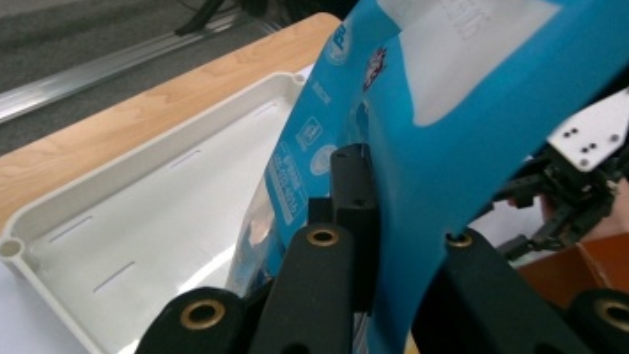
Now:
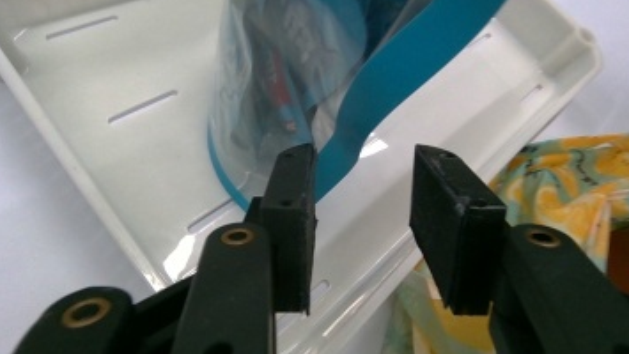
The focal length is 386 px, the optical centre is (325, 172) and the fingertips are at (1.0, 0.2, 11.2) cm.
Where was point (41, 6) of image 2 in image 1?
[45, 224]
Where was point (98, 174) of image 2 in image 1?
[90, 327]
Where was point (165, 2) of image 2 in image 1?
[123, 198]
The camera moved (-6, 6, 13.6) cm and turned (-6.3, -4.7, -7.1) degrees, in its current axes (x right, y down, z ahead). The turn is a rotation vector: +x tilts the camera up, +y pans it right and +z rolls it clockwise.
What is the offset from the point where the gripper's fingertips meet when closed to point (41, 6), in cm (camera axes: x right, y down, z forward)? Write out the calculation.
Same point in image 1: (45, 224)
Lens distortion: small
Corrected for the turn = (45, 224) rotated by (6.3, 4.7, 7.1) degrees = (90, 149)
Disparity in y = 149 - 6 = 143 px
Pixels from centre = 149 - 172 = -23 px
Depth = (focal length * move down - pixels from centre * move ahead) / disparity = (386 * 6 - (-23) * 13.6) / 143 = (2316 - (-312.8)) / 143 = 2628.8 / 143 = 18.4 cm
Right of the camera: about -13.7 cm
Down from the camera: about -8.0 cm
From the fingertips = (right, down, depth) - fingertips = (-13.7, -8.0, 18.4) - (1.0, 0.2, 11.2) = (-14.7, -8.2, 7.2) cm
Between the fingers? no
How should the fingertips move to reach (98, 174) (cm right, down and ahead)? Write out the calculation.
Same point in image 1: (90, 327)
Lens distortion: small
Corrected for the turn = (90, 327) rotated by (6.3, 4.7, 7.1) degrees = (125, 248)
Disparity in y = 248 - 174 = 74 px
Pixels from centre = 248 - 172 = 76 px
Depth = (focal length * move down - pixels from centre * move ahead) / disparity = (386 * 6 - 76 * 13.6) / 74 = (2316 - 1033.6) / 74 = 1282.4 / 74 = 17.3 cm
Right of the camera = (x - centre x) * depth / focal length = (98 - 325) * 17.3 / 386 = -10.2 cm
Down from the camera = (y - centre y) * depth / focal length = (174 - 172) * 17.3 / 386 = 0.1 cm
From the fingertips = (right, down, depth) - fingertips = (-10.2, 0.1, 17.3) - (1.0, 0.2, 11.2) = (-11.2, -0.1, 6.1) cm
Between the fingers? no
